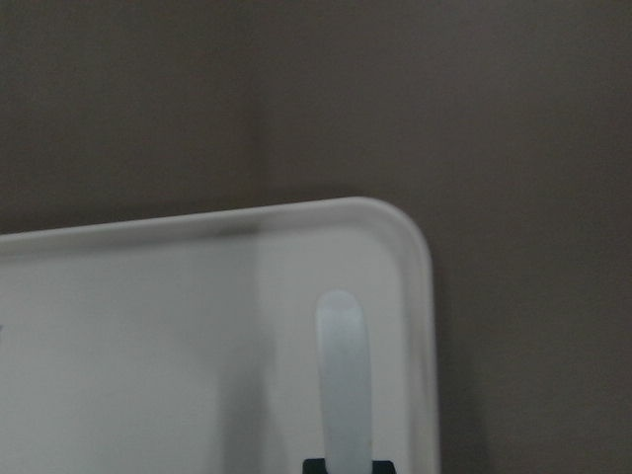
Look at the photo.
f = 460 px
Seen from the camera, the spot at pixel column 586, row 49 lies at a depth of 20.9 cm.
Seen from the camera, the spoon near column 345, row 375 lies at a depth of 18.6 cm.
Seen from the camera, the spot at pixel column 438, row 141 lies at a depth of 20.6 cm.
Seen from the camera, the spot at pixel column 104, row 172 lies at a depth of 19.9 cm.
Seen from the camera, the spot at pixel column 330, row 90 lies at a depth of 20.3 cm.
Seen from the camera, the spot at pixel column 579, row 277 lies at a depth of 21.1 cm.
